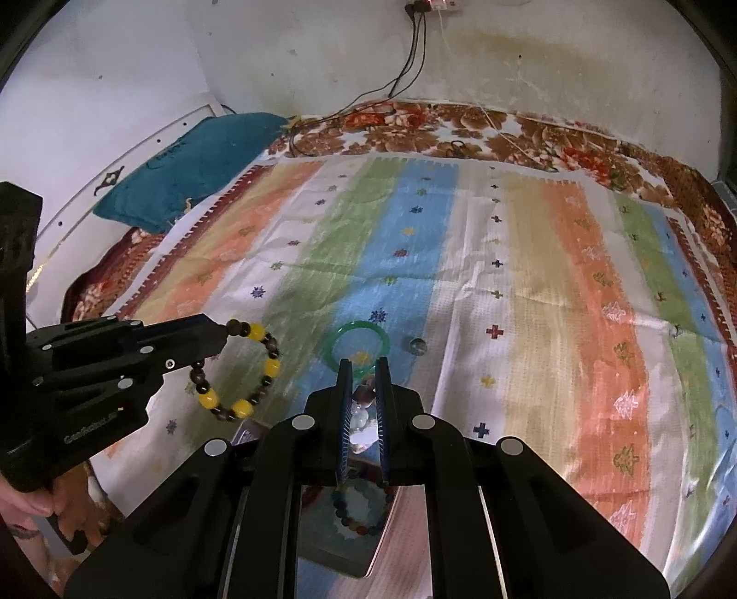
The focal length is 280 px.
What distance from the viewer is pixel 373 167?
24.24 inches

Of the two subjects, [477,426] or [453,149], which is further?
[453,149]

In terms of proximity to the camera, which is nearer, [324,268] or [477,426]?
[477,426]

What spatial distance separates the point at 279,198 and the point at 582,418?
0.662 metres

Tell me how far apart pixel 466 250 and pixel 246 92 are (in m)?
1.135

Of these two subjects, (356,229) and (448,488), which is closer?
(448,488)

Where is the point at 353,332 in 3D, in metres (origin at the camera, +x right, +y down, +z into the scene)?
(-0.018, 0.038, 0.340)

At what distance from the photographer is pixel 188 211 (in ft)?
2.034

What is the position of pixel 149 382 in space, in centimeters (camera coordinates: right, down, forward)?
(-8.7, 3.2, 8.4)

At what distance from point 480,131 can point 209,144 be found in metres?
0.821

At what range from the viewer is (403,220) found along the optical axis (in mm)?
466

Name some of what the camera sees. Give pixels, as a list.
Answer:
- pale bead bracelet [362,417]

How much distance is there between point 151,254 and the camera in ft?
1.789

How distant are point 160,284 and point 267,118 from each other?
0.712 m

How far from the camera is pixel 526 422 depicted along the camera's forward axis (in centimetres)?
23.1

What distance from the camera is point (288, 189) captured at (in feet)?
1.997

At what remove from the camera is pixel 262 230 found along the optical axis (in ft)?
1.683

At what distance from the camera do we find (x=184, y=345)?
117mm
